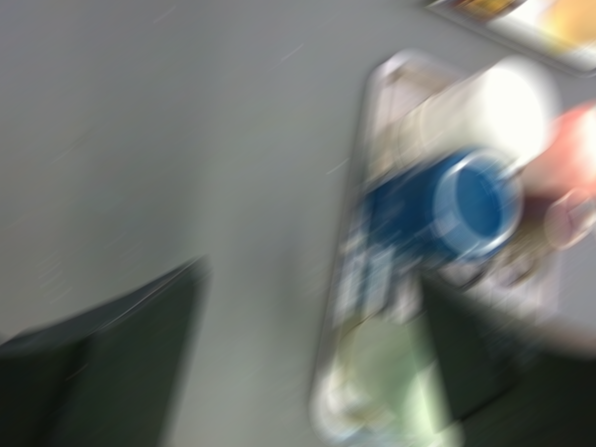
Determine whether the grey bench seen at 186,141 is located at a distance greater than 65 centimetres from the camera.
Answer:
No.
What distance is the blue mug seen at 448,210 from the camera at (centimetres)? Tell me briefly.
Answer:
25.3 centimetres.
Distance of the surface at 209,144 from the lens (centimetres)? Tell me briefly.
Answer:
It's about 28.4 centimetres away.
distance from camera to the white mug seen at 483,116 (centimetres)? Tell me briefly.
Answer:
Roughly 27.7 centimetres.
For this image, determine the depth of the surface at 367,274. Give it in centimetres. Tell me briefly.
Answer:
It's 32.3 centimetres away.
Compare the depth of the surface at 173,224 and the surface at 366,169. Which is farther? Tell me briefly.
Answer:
The surface at 366,169 is further away.
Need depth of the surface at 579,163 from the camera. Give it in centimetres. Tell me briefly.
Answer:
Approximately 30.8 centimetres.
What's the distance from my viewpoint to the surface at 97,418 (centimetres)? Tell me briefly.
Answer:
Approximately 7.7 centimetres.
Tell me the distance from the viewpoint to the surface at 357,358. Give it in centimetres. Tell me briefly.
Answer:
About 28.9 centimetres from the camera.
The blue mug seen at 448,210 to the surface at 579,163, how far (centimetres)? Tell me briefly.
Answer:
Straight line: 15.3 centimetres.
